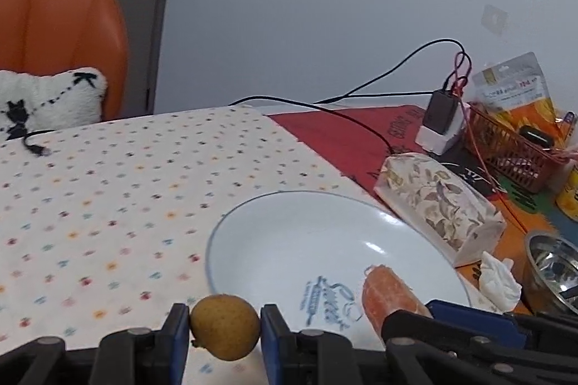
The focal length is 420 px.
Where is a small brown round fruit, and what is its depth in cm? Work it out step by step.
Pixel: (224, 322)
Edge pixels: (225, 295), (225, 360)
Span in pixels = 360 − 295 = 65 px
Physical span ≈ 2.3 cm
Depth = focal length × physical span ÷ span in pixels = 420 × 2.3 ÷ 65 = 14.9 cm
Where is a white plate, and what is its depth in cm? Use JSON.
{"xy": [301, 252], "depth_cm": 34.5}
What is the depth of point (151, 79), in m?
1.844
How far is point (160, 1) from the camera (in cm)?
162.4
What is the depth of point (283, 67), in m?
1.196
